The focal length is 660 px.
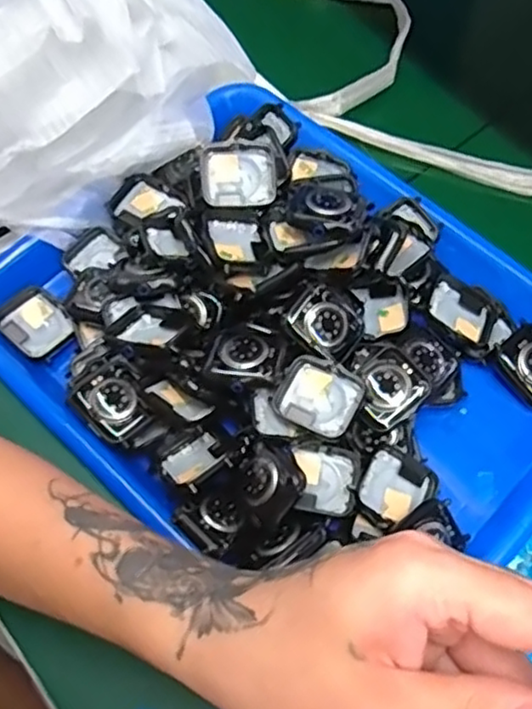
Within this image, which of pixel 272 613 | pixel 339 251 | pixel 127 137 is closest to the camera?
pixel 272 613

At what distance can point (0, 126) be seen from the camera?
0.376 meters

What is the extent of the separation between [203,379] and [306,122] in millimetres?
191

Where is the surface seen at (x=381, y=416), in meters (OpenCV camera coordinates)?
(0.060, 0.032, 0.339)

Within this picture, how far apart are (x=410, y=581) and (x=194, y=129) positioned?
1.096 feet

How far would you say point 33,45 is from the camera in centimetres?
35.5

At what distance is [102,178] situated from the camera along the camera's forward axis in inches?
16.84

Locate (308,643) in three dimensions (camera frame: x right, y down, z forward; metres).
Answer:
(0.013, 0.086, 0.191)

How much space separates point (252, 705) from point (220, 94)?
38.2 centimetres

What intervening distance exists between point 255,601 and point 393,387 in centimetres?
16.3

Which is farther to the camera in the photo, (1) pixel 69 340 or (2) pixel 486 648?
(1) pixel 69 340

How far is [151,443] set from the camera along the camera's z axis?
1.203 feet

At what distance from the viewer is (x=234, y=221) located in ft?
1.289

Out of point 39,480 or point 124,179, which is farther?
point 124,179

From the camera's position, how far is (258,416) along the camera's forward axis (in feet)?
1.134

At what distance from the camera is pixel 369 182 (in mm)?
418

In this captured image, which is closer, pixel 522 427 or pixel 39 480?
pixel 39 480

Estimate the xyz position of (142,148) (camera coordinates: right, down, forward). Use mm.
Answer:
(-74, -125, 423)

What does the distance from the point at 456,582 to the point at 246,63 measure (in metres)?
0.374

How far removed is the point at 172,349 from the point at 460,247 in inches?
7.56

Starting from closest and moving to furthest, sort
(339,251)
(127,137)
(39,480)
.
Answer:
(39,480) < (339,251) < (127,137)

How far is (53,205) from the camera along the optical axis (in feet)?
1.414

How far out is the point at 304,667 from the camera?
18.9 cm
